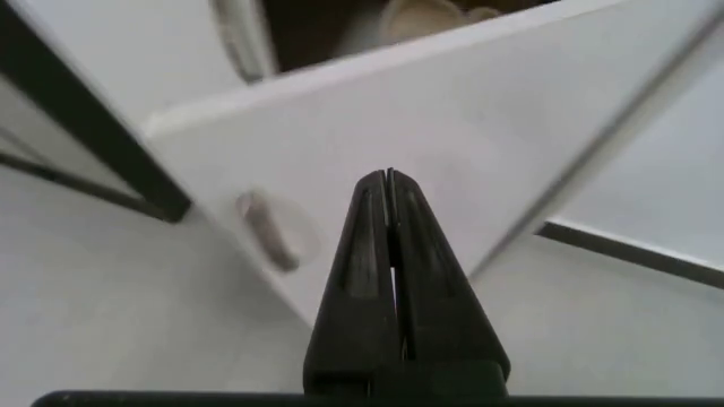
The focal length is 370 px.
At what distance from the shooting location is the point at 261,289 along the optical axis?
91.4 centimetres

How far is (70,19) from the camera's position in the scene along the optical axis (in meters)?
0.302

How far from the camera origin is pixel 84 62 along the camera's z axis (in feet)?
1.133
